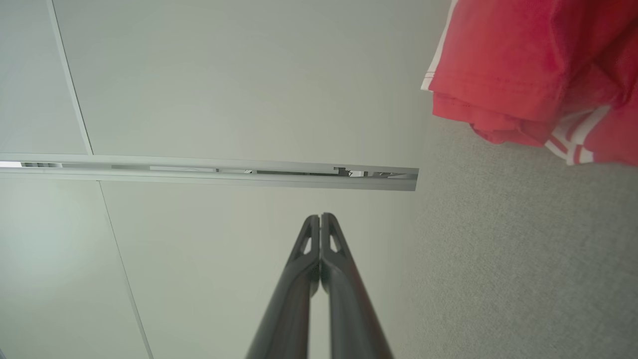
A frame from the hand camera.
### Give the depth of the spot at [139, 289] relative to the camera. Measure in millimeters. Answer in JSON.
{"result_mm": 835}

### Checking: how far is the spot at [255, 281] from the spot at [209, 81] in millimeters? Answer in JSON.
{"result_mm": 629}

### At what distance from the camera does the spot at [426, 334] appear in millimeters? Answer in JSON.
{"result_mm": 323}

